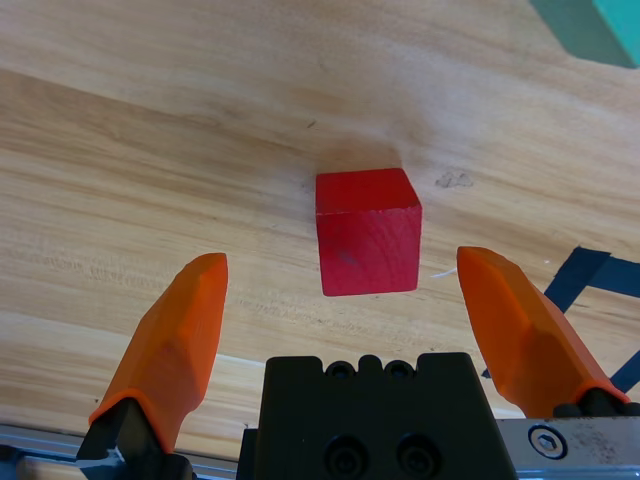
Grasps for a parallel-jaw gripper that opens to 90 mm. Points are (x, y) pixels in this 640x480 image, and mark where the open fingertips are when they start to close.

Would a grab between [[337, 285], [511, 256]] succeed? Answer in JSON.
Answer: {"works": false, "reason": "slips"}

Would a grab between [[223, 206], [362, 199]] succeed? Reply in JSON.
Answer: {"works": false, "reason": "finger_hits_object"}

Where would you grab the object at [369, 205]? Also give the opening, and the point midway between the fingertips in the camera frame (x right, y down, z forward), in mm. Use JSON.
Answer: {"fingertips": [[294, 224], [431, 214]], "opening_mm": 63, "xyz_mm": [20, -11, 181]}

